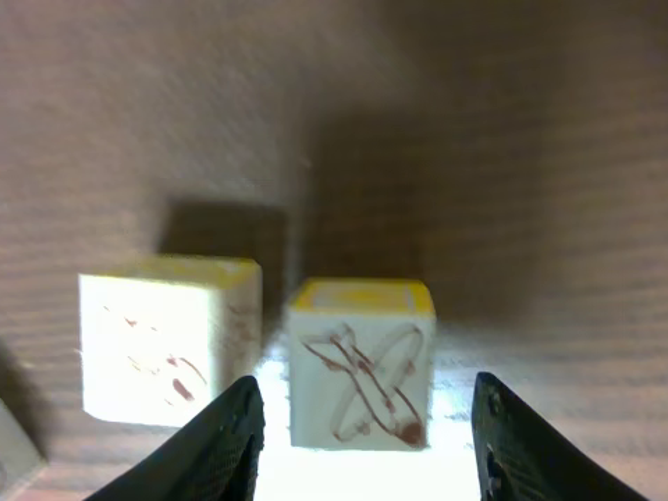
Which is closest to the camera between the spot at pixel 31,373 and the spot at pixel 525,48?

the spot at pixel 525,48

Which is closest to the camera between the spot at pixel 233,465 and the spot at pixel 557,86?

the spot at pixel 233,465

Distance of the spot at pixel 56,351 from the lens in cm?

~13.0 cm

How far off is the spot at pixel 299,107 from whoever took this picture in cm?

~11.3 cm

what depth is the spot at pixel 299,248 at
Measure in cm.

~11.8 cm

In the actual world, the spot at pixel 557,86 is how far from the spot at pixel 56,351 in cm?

~15.0 cm

